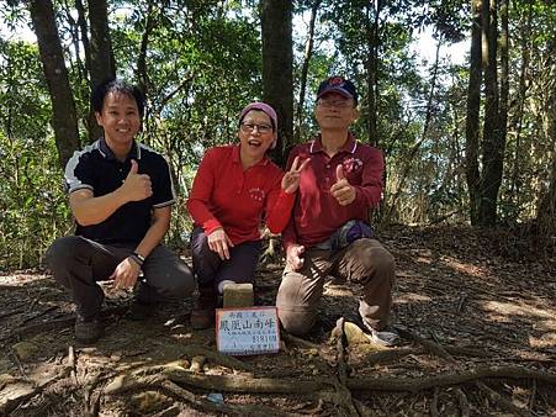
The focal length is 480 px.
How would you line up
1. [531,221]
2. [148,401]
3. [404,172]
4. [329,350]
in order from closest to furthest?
[148,401], [329,350], [531,221], [404,172]

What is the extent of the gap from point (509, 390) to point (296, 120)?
6609mm

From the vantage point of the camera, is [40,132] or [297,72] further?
[297,72]

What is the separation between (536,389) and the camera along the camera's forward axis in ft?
8.91

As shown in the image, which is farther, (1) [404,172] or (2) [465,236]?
(1) [404,172]

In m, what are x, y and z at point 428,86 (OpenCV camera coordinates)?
(3.43, -2.77, 10.88)

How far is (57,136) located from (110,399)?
455 cm

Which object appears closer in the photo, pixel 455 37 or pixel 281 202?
pixel 281 202

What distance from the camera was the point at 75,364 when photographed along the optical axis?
280 cm

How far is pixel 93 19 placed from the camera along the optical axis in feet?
22.5

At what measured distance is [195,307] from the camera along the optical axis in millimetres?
3402

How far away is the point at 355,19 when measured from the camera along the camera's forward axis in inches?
384

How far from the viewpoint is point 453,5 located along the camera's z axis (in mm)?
8801

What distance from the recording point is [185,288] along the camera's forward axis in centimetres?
322

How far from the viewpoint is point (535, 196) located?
5742mm

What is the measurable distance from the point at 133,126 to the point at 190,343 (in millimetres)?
1459

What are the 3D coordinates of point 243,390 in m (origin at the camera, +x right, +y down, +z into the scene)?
(-0.19, 0.98, 2.58)

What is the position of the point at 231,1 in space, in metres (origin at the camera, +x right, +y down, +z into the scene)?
(-1.25, -5.51, 12.72)

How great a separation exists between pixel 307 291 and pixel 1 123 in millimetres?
11295

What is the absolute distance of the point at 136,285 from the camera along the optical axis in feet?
11.4

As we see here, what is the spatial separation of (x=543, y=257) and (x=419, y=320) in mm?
2504

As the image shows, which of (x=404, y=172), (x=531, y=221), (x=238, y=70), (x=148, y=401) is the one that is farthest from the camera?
(x=238, y=70)

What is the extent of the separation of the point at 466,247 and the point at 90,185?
4540 mm
